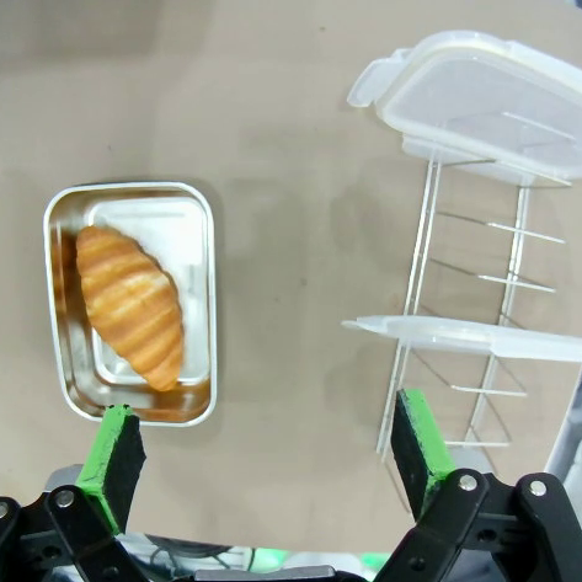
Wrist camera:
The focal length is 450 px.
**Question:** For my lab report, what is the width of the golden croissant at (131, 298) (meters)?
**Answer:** 0.069 m

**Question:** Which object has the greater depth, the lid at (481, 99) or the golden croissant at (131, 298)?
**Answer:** the golden croissant

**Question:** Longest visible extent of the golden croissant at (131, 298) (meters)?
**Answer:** 0.122 m

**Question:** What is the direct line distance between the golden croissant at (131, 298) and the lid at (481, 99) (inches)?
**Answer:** 10.8 in

